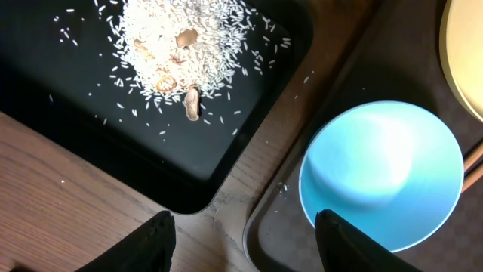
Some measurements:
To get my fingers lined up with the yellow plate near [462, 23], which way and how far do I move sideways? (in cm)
17.5 to the right
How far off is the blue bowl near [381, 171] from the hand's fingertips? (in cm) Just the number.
18.2
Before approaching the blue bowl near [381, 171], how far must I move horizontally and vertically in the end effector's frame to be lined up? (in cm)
12.8 to the right, 5.5 down
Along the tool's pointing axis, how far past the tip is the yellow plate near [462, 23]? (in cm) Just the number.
14.4
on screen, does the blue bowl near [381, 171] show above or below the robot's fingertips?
above
